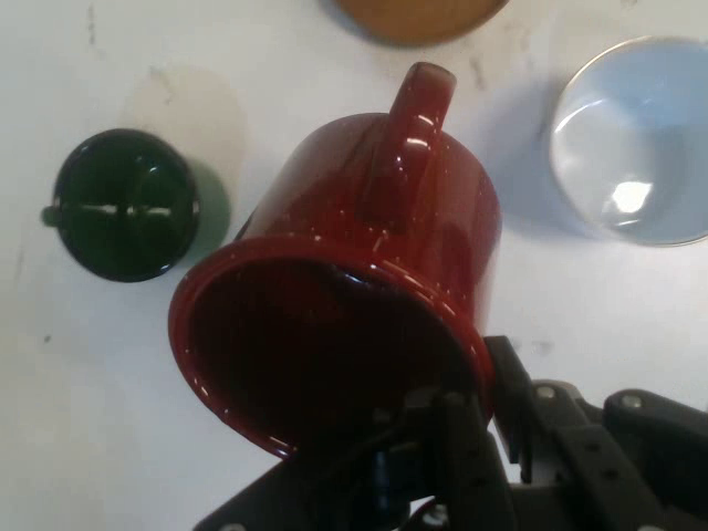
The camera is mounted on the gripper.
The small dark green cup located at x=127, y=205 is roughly 87 millimeters across.
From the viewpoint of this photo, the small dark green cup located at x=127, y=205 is 435 millimeters away.
